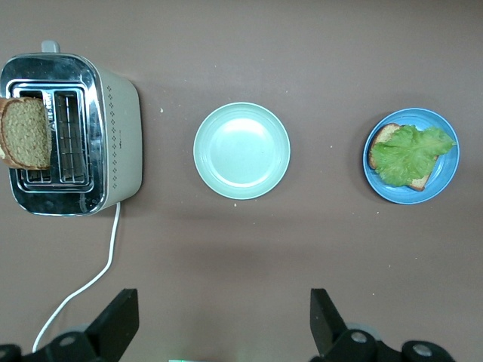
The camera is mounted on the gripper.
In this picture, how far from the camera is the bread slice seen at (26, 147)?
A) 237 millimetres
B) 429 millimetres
B
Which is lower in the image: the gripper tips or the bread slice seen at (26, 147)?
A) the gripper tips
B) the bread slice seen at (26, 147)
A
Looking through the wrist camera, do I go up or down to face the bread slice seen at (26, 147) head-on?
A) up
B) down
A
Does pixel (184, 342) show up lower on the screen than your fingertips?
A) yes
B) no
A
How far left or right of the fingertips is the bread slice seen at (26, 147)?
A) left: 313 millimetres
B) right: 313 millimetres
A
